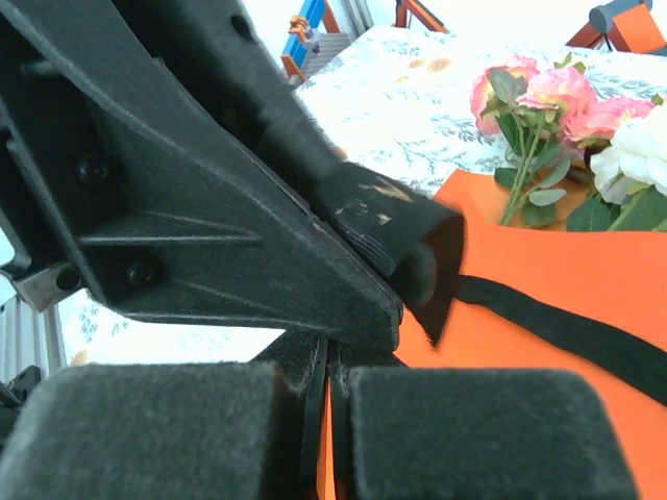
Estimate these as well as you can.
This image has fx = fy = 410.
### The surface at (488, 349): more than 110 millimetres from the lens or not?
Yep

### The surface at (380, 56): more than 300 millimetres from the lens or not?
Yep

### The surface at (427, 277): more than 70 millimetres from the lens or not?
Yep

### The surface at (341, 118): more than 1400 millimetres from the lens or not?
Nope

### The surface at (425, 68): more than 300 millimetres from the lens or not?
Yep

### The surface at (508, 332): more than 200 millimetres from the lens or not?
Yep

